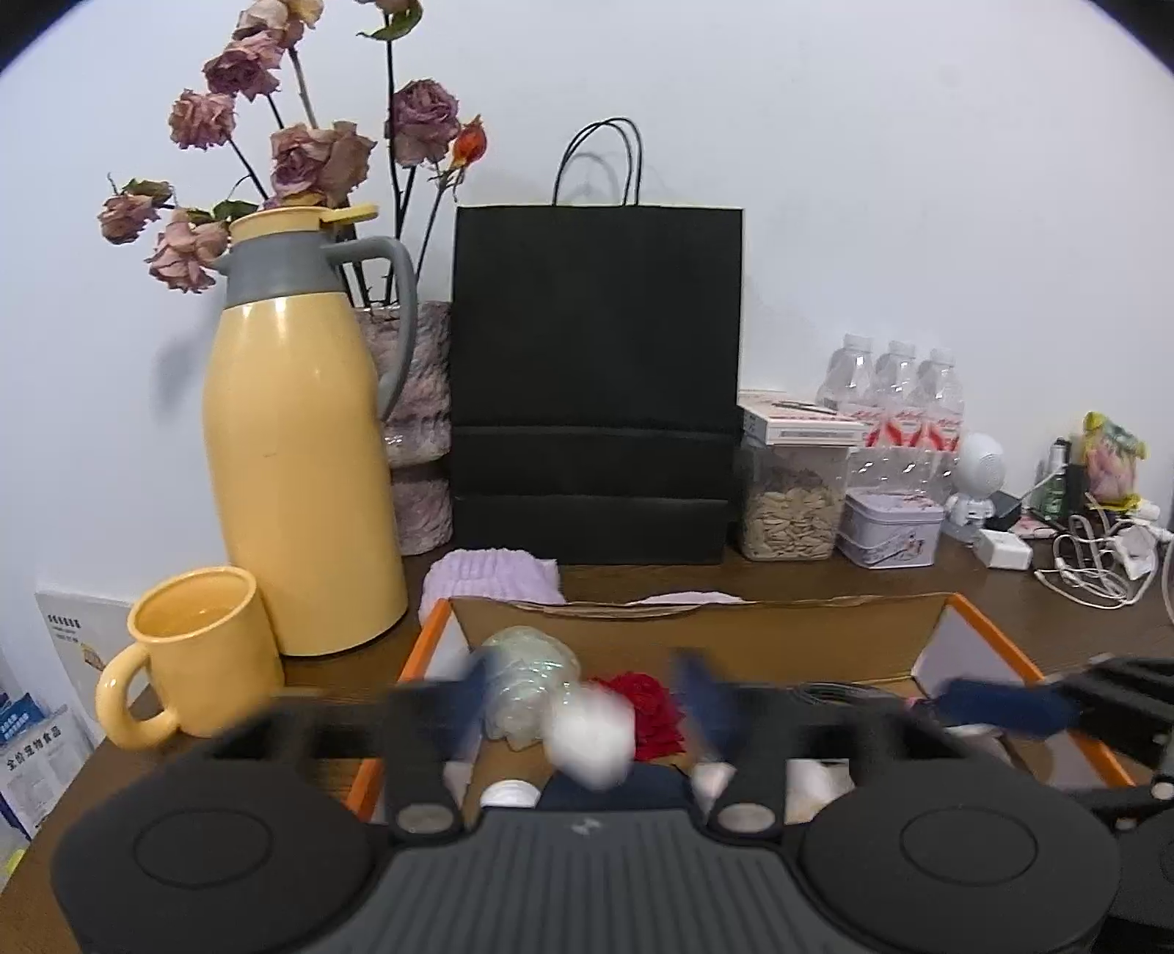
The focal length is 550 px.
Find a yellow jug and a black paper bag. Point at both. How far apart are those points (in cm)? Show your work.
Yellow jug: pixel (294, 455), depth ≈ 30.7 cm
Black paper bag: pixel (593, 381), depth ≈ 45.5 cm
Gap across the image ≈ 20.6 cm
Depth gap = 45.5 - 30.7 = 14.8 cm
Straight-line distance = √(gap across the image² + depth gap²) = √(20.6² + 14.8²) = 25.4 cm
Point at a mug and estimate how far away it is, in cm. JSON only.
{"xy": [191, 661], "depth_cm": 24.3}
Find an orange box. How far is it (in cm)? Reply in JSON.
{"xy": [434, 624], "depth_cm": 27.2}
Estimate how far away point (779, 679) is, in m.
0.322
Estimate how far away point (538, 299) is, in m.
0.432
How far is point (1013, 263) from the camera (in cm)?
48.8
